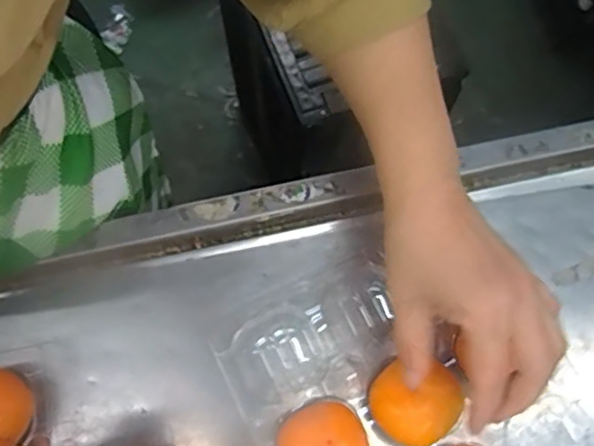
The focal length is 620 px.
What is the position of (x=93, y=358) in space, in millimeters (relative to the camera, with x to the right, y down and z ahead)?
(-140, 93, 423)

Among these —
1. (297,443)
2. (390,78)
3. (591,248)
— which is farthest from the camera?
(591,248)

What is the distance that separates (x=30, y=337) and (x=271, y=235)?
0.593ft

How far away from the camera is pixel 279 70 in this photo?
0.75 m

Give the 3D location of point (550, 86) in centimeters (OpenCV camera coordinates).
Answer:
(58.2, -31.4, 143.3)

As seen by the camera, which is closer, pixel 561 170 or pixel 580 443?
pixel 580 443

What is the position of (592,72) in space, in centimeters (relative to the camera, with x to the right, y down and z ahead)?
(62.9, -32.0, 133.0)

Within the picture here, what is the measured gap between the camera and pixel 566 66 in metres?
1.39

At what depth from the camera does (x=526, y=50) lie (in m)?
1.50

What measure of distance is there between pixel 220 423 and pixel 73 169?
18.9 cm

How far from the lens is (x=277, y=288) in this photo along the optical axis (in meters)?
0.44

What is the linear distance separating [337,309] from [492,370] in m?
0.13

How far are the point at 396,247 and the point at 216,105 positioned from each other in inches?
42.87

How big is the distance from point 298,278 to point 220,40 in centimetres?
108.8

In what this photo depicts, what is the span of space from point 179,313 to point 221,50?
1.07 metres

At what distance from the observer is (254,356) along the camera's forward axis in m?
0.42

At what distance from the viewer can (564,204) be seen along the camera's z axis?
45.6cm

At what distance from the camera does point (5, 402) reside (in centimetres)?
37.9

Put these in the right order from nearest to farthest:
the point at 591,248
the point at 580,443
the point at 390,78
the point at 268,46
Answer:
1. the point at 390,78
2. the point at 580,443
3. the point at 591,248
4. the point at 268,46

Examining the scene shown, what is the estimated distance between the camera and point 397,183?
0.33 m

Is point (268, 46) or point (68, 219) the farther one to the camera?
point (268, 46)

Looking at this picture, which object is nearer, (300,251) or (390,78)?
(390,78)

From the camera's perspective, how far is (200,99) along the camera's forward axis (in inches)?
53.96
